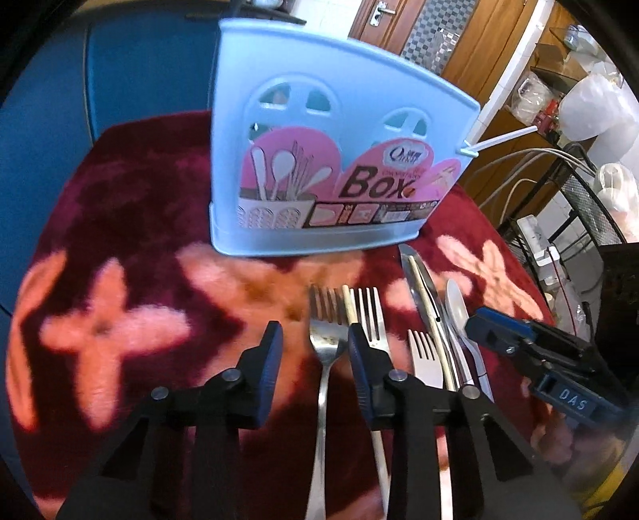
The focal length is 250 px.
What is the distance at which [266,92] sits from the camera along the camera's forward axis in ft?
0.260

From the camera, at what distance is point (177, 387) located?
96 mm

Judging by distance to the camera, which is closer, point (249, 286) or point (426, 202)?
point (249, 286)

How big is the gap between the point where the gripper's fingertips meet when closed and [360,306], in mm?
34

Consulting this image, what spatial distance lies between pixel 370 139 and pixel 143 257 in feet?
0.511

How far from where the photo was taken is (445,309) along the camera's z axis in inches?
6.73

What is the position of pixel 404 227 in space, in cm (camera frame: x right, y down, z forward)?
(7.4, -3.4, 20.2)

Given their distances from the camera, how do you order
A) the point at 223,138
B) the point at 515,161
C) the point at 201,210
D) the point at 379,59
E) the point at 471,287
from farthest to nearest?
the point at 515,161 → the point at 471,287 → the point at 201,210 → the point at 223,138 → the point at 379,59

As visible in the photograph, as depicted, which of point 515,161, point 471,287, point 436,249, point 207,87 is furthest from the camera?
point 515,161

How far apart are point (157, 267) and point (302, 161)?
0.362 feet

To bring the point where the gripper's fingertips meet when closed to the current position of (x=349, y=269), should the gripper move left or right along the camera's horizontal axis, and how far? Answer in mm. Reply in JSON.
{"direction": "right", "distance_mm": 23}

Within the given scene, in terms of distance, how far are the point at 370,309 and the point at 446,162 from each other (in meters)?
0.114

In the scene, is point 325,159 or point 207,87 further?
point 207,87

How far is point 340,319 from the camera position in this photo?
0.140 metres

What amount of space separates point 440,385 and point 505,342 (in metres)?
0.050

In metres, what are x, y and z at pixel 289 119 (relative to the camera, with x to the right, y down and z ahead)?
(-0.013, -0.063, 0.092)

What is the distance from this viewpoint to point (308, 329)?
0.140m

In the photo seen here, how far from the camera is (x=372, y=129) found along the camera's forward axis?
0.342ft

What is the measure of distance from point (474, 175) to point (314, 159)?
1.338 metres

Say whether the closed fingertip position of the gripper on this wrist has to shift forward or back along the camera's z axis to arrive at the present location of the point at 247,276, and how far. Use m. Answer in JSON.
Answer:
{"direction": "forward", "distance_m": 0.019}

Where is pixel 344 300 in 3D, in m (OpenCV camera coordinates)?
(0.016, 0.020, 0.150)

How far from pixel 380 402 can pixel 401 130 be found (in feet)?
0.402

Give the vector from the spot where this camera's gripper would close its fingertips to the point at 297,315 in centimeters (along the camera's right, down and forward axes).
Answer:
(-1.2, -0.7, 1.3)

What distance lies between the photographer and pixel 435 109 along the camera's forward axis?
0.100 meters

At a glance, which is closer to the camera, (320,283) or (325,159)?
(325,159)

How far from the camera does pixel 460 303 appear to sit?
0.169 m

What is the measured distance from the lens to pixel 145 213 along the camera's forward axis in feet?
0.510
